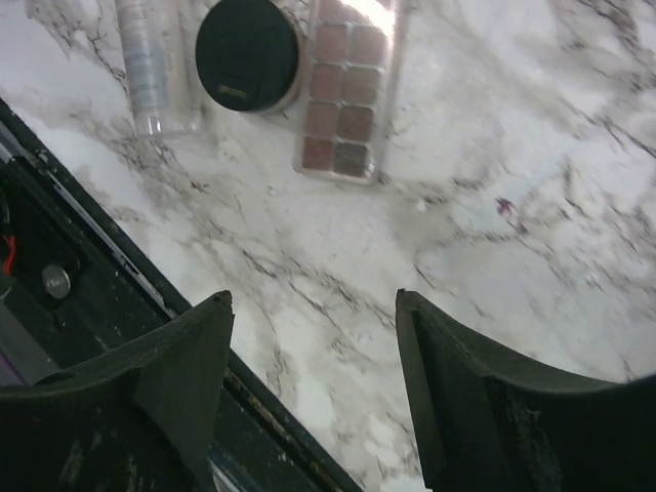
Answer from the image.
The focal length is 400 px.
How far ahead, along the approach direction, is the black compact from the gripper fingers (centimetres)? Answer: Approx. 14.8 centimetres.
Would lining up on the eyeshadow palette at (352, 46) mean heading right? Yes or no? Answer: Yes.
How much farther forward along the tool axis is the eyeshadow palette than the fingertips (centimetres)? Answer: I'd say 15.5 centimetres.
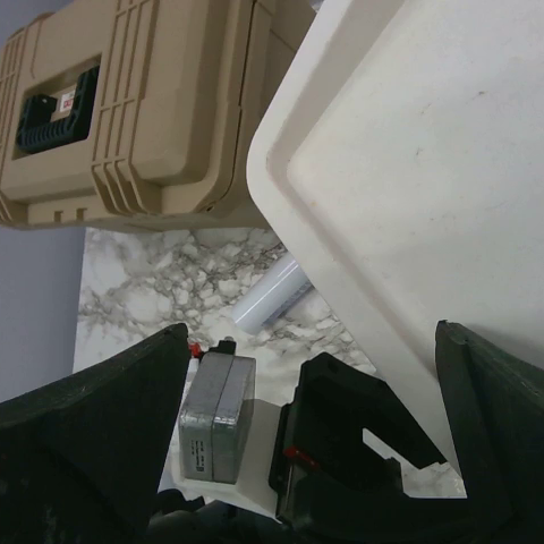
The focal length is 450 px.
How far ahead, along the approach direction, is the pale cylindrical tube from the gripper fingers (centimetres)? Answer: Approx. 21.0 centimetres.
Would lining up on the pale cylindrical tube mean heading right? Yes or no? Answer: No.
